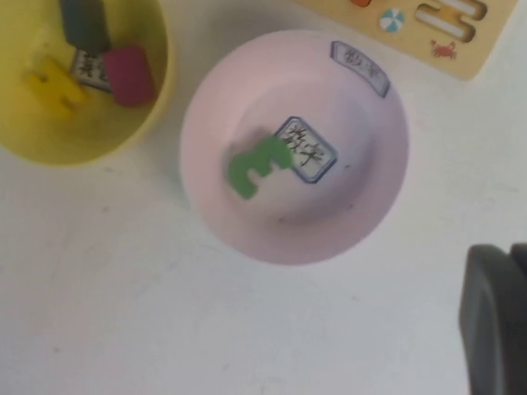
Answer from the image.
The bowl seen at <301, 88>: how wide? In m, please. Just about 0.117 m.
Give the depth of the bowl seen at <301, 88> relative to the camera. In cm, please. Roughly 32.6 cm.
